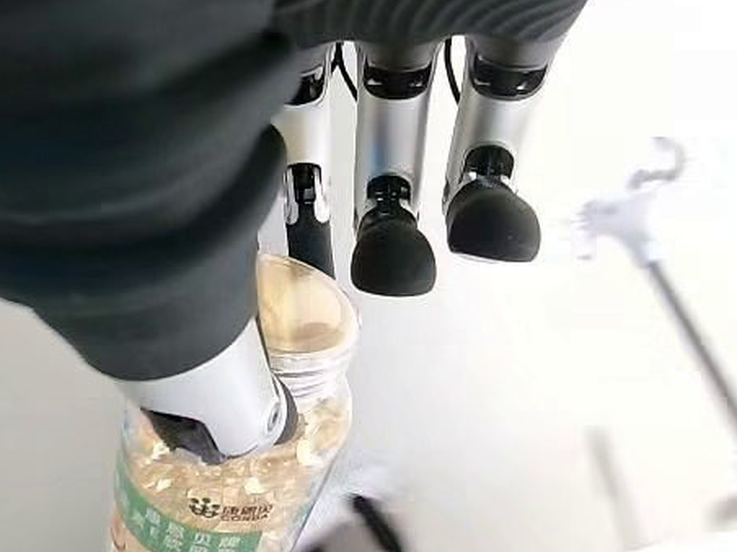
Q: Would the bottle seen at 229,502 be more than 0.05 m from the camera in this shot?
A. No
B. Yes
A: B. Yes
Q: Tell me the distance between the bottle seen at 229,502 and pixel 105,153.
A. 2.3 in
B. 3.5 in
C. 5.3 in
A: B. 3.5 in
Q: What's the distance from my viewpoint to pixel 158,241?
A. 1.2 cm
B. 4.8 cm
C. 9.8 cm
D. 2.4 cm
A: B. 4.8 cm
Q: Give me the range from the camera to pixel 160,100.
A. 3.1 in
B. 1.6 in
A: B. 1.6 in
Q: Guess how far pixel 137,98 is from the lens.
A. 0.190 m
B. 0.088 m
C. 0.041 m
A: C. 0.041 m
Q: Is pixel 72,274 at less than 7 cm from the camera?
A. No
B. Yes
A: B. Yes
